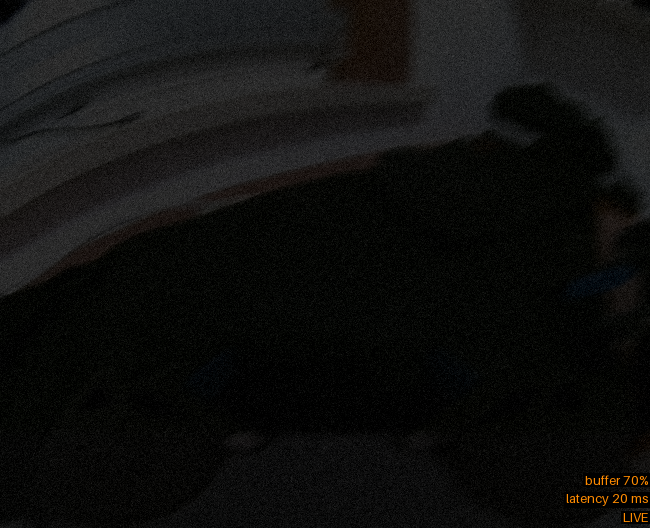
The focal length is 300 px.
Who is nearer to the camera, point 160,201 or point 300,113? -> Point 160,201.
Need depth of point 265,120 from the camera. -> 32.5 centimeters.
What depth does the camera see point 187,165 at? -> 30.0 centimeters.
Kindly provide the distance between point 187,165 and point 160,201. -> 5.1 centimeters.
